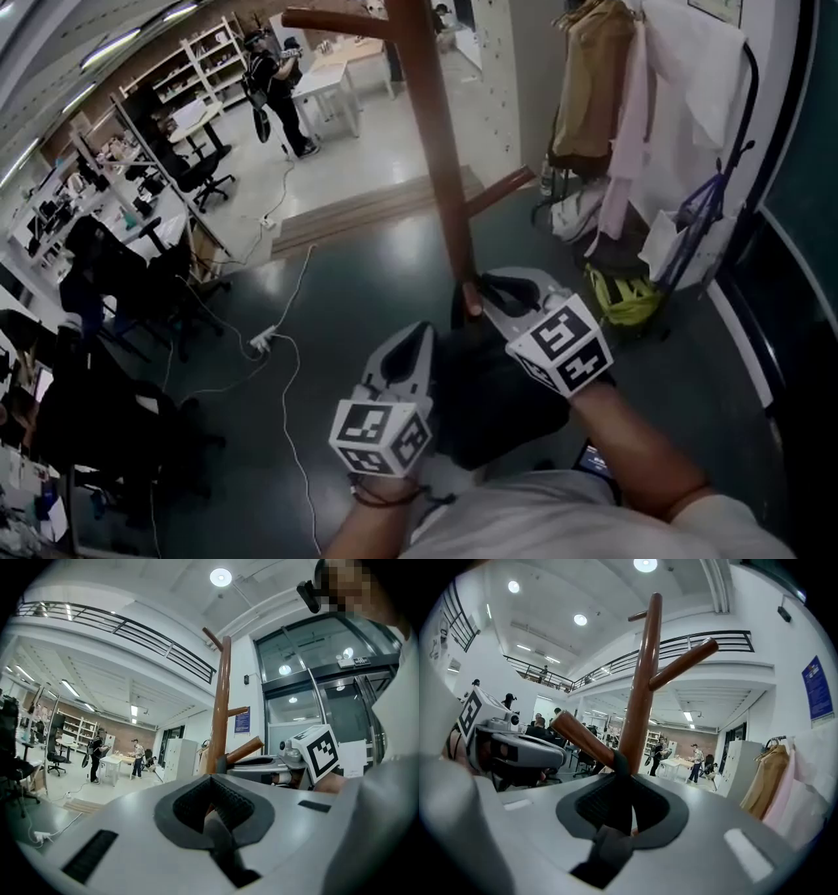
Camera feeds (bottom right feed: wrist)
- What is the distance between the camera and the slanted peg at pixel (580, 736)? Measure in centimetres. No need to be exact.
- Around 9 cm
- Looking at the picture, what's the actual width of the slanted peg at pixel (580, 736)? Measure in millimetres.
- Around 18 mm
